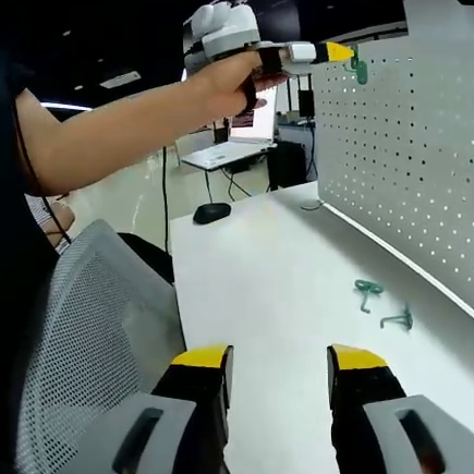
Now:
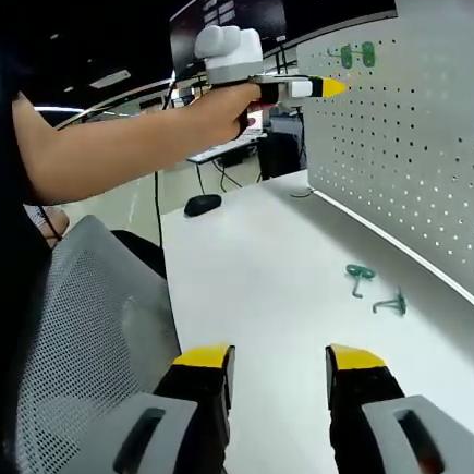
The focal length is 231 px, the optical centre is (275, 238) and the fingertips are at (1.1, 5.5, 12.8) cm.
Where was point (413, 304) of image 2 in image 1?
[419, 320]
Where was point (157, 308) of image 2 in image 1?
[165, 316]
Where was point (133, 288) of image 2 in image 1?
[141, 293]
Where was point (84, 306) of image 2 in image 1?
[91, 310]
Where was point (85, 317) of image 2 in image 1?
[92, 322]
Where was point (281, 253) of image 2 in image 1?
[290, 265]
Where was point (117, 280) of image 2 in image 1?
[125, 285]
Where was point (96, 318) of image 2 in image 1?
[103, 323]
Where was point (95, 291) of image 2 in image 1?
[102, 295]
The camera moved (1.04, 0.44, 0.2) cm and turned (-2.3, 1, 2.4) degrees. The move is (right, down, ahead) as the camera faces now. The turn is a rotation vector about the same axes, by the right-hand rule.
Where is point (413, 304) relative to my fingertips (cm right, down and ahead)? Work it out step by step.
Same point in image 1: (419, 320)
Lens distortion: too large to triangulate
Depth by eye ≈ 26.3 cm
Right of the camera ≈ 18.7 cm
Down from the camera ≈ 8.9 cm
From the fingertips = (right, down, depth) - fingertips = (18.7, 8.9, 26.3) - (1.1, 5.5, 12.8) = (17.6, 3.4, 13.5) cm
Between the fingers? no
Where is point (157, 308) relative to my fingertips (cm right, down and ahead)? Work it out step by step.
Same point in image 1: (165, 316)
Lens distortion: too large to triangulate
Depth by eye ≈ 29.7 cm
Right of the camera ≈ -17.4 cm
Down from the camera ≈ 10.5 cm
From the fingertips = (right, down, depth) - fingertips = (-17.4, 10.5, 29.7) - (1.1, 5.5, 12.8) = (-18.5, 5.0, 16.9) cm
Between the fingers? no
